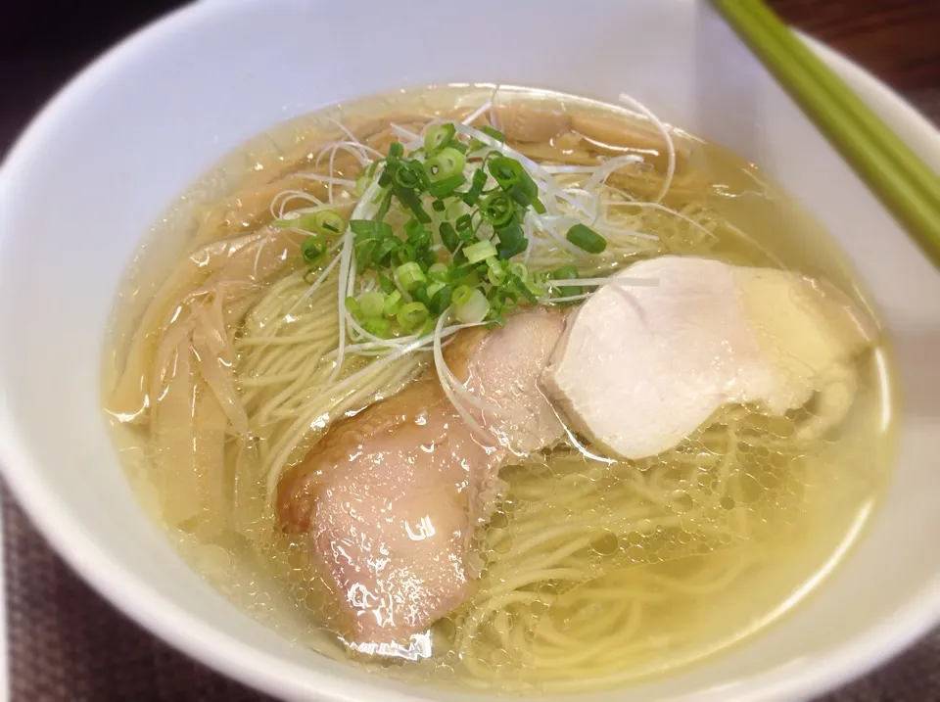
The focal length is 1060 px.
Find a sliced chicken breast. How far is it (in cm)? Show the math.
Location: (701, 352)
Opposite edges: (542, 376), (866, 326)
Apparent span = sqrt((866 - 542)^2 + (376 - 326)^2) = 328 px
True span: about 7.1 cm
Depth = focal length * true span / apparent span = 1060 * 7.1 / 328 = 22.9 cm
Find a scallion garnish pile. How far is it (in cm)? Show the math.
Location: (444, 234)
Opposite edges: (303, 255), (602, 237)
Apparent span = sqrt((602 - 303)^2 + (255 - 237)^2) = 300 px
True span: about 6.3 cm
Depth = focal length * true span / apparent span = 1060 * 6.3 / 300 = 22.3 cm
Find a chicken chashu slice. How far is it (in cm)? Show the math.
Location: (418, 483)
Opposite edges: (339, 624), (541, 312)
Apparent span = sqrt((541 - 339)^2 + (624 - 312)^2) = 372 px
True span: about 7.3 cm
Depth = focal length * true span / apparent span = 1060 * 7.3 / 372 = 20.8 cm
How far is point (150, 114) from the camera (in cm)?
23.4
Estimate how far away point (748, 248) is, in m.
0.26
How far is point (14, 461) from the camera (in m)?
0.17
